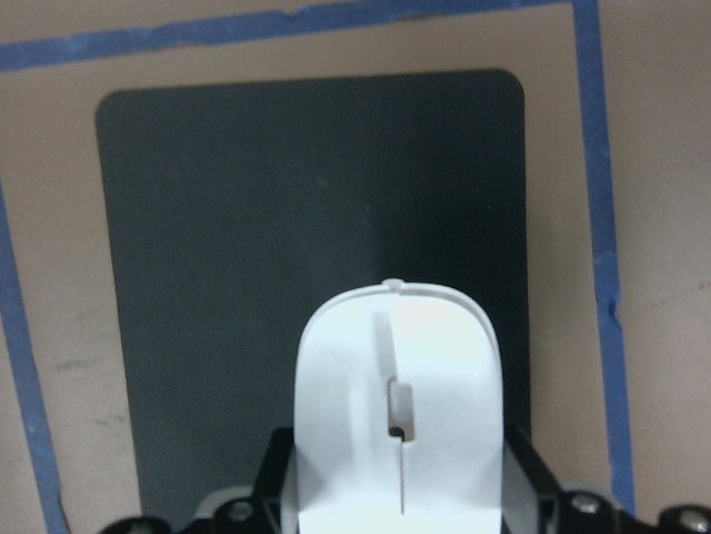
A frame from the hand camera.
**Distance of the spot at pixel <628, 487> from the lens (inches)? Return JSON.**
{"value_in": 8.6}

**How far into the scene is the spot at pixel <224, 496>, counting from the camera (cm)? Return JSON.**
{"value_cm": 20.6}

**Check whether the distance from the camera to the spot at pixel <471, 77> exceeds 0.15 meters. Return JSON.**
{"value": true}

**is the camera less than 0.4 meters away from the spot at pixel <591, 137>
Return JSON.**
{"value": true}

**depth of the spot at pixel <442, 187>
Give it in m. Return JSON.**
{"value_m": 0.203}

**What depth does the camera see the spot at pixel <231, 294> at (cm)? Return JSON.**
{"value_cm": 20.6}

